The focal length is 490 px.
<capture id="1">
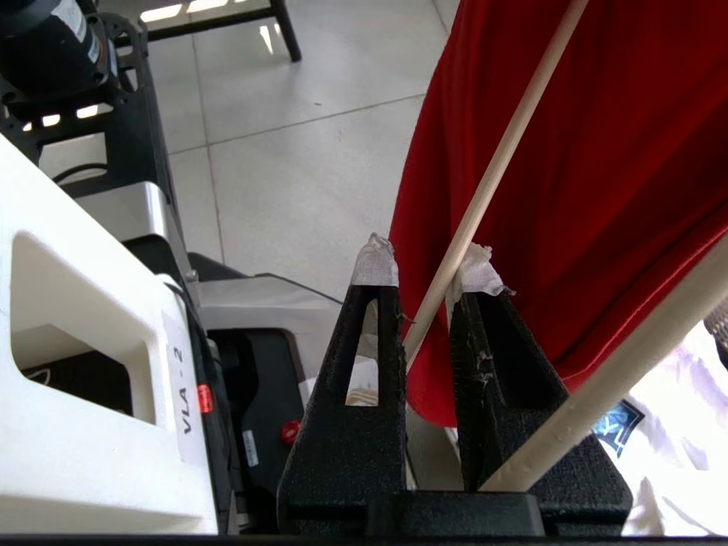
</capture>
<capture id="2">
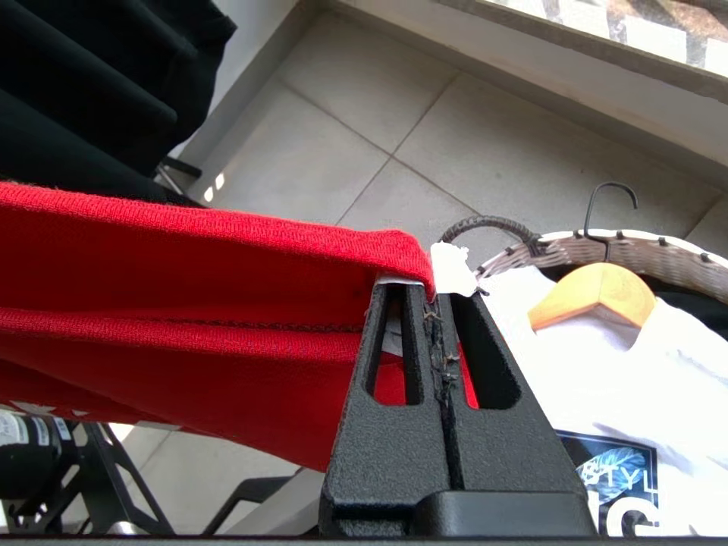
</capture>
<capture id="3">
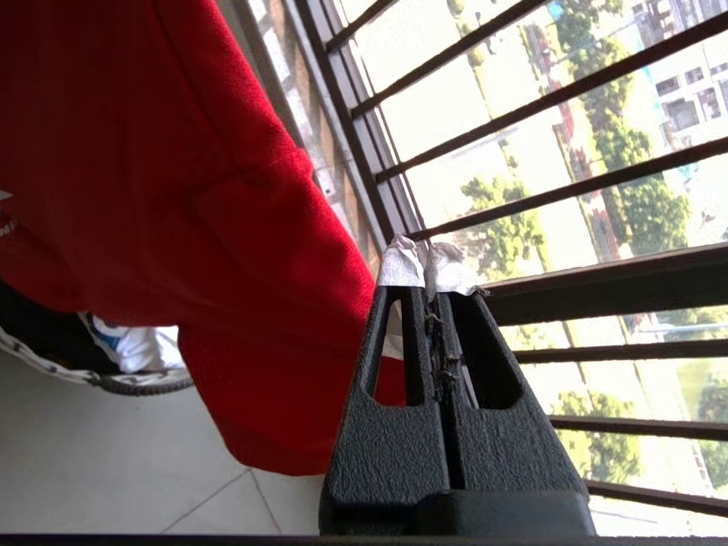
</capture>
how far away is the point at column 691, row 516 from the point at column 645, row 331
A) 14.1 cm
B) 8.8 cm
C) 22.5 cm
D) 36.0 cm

D

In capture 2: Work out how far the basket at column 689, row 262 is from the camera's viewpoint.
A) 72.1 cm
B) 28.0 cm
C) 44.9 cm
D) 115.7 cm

C

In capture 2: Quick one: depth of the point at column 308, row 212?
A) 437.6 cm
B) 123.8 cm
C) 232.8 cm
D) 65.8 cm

B

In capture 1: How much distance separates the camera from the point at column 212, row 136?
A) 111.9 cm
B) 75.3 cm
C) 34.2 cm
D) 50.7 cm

A

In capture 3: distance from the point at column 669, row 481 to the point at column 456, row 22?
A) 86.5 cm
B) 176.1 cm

A

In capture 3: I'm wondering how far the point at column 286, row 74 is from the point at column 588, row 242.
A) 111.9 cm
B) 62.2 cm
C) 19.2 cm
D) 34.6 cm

B

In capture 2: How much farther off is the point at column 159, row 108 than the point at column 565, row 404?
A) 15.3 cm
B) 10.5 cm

A

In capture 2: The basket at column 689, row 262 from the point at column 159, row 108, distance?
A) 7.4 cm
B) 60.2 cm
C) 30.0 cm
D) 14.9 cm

B

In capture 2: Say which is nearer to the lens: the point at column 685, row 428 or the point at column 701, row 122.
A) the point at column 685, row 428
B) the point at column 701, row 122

A

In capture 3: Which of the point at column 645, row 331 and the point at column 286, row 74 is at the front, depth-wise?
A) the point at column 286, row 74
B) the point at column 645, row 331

B

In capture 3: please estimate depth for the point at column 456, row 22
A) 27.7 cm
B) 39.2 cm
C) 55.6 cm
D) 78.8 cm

D

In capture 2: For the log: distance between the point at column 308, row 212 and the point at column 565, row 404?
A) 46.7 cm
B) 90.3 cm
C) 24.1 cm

B

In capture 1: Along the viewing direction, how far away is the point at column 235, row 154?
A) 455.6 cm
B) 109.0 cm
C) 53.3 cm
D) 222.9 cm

B

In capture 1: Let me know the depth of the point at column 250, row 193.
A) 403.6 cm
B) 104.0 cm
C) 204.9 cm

B

